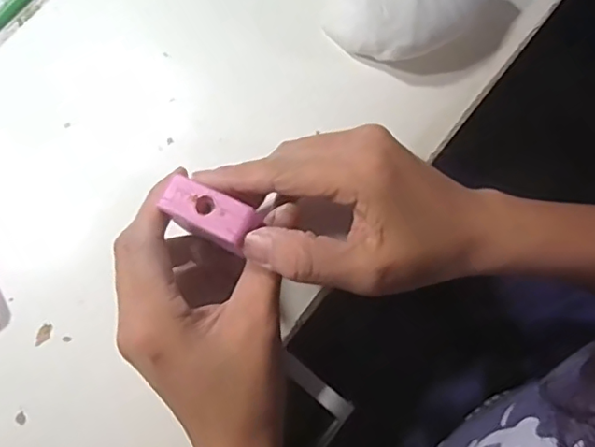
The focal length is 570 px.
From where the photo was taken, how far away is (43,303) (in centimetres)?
32.9

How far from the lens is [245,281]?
0.27m

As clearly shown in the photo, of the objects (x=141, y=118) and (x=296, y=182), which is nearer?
(x=296, y=182)

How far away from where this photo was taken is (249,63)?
35.7 cm

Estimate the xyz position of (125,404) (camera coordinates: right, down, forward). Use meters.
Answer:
(-0.095, 0.099, 0.325)

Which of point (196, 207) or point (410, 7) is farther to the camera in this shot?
point (410, 7)

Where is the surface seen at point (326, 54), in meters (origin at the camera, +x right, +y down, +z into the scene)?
(0.019, -0.107, 0.351)

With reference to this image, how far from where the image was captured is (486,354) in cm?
37.7

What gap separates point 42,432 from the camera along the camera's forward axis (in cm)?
32.0

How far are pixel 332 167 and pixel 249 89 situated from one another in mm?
128

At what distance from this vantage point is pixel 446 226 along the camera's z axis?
26.2 cm

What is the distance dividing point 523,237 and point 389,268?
2.95 inches

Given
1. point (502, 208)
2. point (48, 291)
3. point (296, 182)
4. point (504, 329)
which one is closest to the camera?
point (296, 182)

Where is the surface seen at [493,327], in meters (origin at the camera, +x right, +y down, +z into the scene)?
(0.137, 0.071, 0.396)

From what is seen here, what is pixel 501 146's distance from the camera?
136.1 centimetres

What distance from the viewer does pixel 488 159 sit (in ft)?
4.55

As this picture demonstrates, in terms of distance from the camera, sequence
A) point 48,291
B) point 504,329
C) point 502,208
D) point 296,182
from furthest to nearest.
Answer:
point 504,329 → point 48,291 → point 502,208 → point 296,182

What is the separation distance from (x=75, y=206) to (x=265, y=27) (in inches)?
6.38

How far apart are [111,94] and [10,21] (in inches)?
3.30

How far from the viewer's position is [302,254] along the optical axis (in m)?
0.24

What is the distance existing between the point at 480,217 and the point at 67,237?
23.3cm

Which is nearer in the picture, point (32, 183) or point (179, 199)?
point (179, 199)
